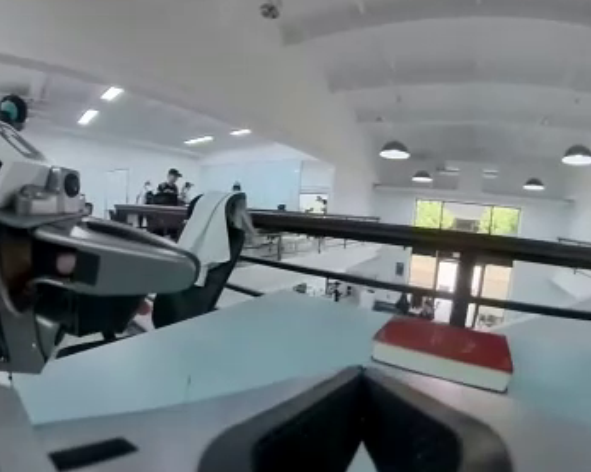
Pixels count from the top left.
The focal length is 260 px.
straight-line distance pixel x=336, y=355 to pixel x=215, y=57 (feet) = 13.6
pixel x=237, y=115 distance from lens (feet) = 13.2
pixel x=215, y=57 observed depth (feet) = 11.0
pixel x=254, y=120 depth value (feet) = 14.0
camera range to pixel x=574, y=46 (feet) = 5.9
